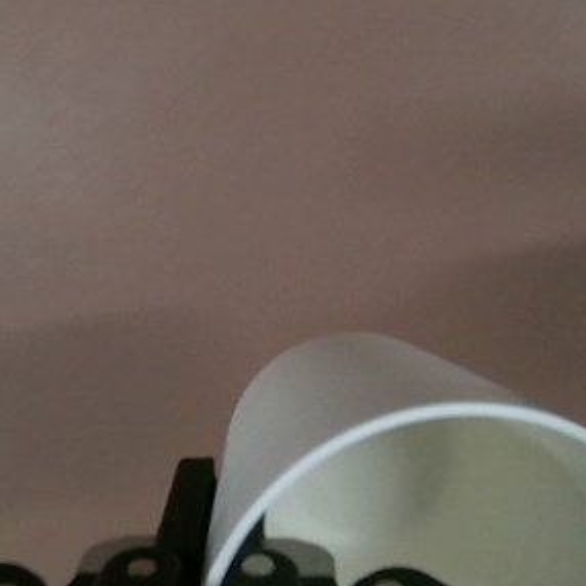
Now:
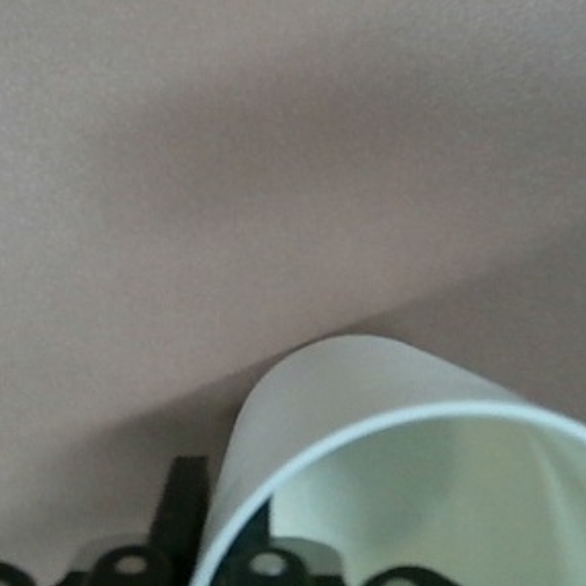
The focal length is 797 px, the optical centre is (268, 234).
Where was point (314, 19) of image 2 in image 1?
[212, 294]
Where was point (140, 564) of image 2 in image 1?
on the gripper
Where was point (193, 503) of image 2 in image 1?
on the gripper
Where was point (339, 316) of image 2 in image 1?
[194, 446]
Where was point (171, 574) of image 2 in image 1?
on the gripper
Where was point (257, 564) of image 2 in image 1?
on the gripper
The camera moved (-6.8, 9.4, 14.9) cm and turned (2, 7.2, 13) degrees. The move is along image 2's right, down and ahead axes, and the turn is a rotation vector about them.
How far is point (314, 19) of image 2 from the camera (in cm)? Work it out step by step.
In image 1: (212, 294)
Lens distortion: small
Corrected for the turn = (212, 294) rotated by (-2, -7.2, -13) degrees = (129, 346)
Shift in y = 346 − 19 = 327 px
Pixels from centre = 346 − 234 = 112 px
Depth = (focal length × move down − pixels from centre × move ahead) / shift = (797 × 9.4 − 112 × 14.9) / 327 = (7491.8 − 1668.8) / 327 = 5823 / 327 = 17.8 cm
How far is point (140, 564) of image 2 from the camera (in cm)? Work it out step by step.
In image 1: it moves with the camera, so can't triangulate
Depth by eye ≈ 11.9 cm
